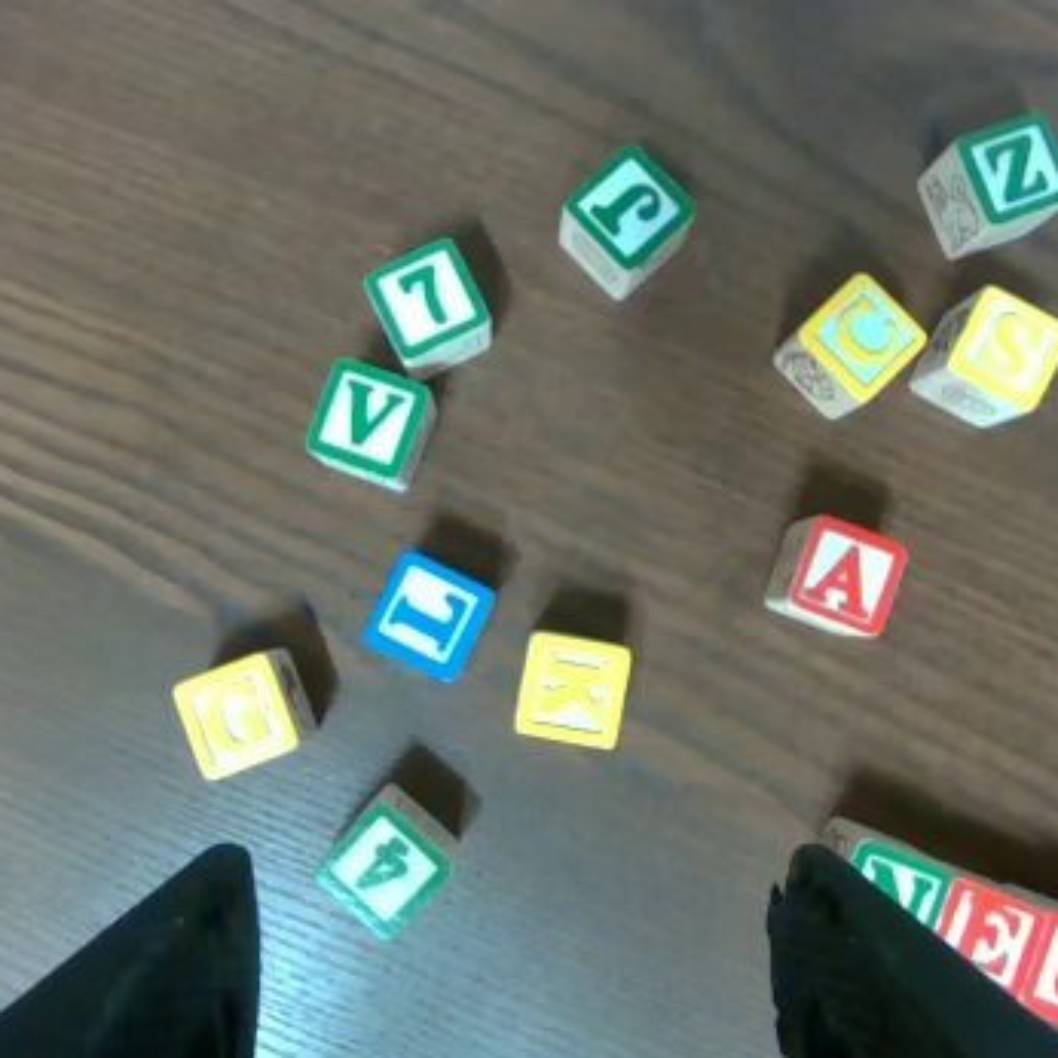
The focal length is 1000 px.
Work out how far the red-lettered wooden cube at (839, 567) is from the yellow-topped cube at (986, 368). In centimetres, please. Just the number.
7.5
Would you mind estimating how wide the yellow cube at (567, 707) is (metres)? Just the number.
0.030
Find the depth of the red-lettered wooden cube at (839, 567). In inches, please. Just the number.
11.6
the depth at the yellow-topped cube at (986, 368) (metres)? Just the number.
0.298
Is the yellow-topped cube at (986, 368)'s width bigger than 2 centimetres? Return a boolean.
True
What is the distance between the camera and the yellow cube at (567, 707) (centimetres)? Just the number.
29.3
